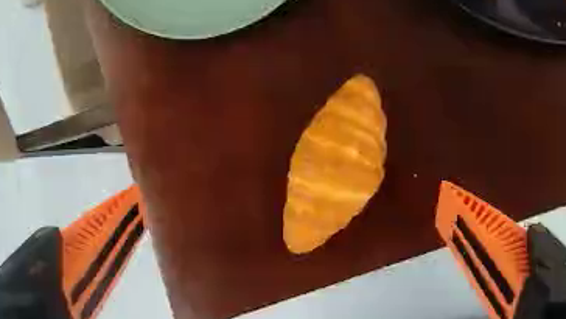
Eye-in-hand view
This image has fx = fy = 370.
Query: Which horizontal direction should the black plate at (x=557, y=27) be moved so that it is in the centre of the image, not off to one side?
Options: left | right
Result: left
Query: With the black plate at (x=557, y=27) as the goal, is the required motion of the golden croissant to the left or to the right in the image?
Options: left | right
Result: right
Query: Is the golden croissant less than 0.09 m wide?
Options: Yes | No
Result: Yes
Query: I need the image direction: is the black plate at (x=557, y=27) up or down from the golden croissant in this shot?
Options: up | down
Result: up
